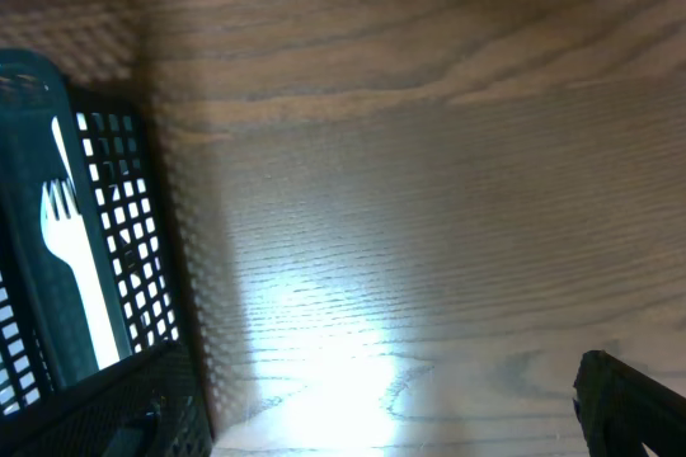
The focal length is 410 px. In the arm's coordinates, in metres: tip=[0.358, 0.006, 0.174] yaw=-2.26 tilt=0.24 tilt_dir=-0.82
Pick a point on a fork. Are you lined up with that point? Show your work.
Fork: pixel (60, 220)
Where the gripper would land: (372, 226)
Gap right in the image ~ -0.200 m
Gap up in the image ~ 0.006 m
Image right, in the arm's axes = (cos(yaw), sin(yaw)) = (cos(-2.26), sin(-2.26)) = (-0.636, -0.772)
Image up, in the arm's axes = (-sin(yaw), cos(yaw)) = (0.772, -0.636)
Move = gap right * image right + gap up * image up = -0.200 * (-0.636, -0.772) + 0.006 * (0.772, -0.636) = (0.132, 0.151) m
Goal = tip + move = (0.358, 0.006) + (0.132, 0.151) = (0.490, 0.157) m
Distance to move = sqrt(0.132**2 + 0.151**2) = 0.201 m
Lined up (within 0.02 m)? 0.201 >= 0.02, so no
